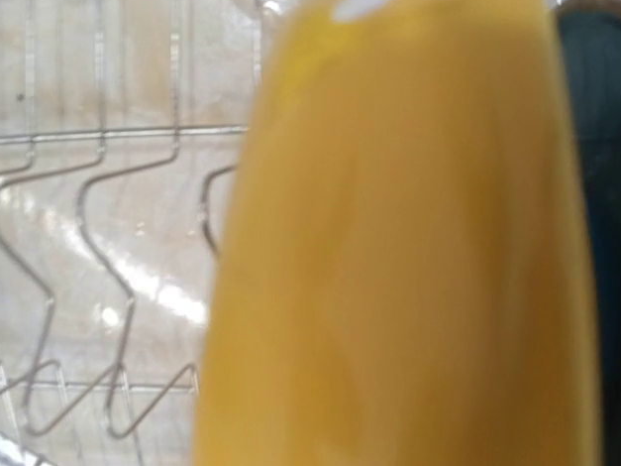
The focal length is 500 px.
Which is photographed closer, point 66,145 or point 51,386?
point 66,145

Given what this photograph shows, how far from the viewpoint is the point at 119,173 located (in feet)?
0.70

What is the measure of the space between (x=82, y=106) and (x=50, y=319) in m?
0.10

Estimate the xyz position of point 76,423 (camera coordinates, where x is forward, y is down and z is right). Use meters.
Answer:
(0.238, 0.099, -0.121)

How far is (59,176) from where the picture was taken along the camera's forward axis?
0.696 feet

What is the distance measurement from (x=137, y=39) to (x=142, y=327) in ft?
0.43

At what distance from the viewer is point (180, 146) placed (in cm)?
21.2

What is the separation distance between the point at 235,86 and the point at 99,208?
8.1cm

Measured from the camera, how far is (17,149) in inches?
8.20

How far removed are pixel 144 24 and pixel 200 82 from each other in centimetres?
3.6

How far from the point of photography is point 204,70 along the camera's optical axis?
0.21 metres

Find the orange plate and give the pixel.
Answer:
(409, 250)

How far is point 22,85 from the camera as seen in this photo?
0.20 meters

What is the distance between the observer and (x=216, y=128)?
212 millimetres

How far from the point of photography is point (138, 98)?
20.7 cm

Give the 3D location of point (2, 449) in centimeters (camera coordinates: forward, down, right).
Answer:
(23.9, 11.9, -16.9)

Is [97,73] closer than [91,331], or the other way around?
[97,73]
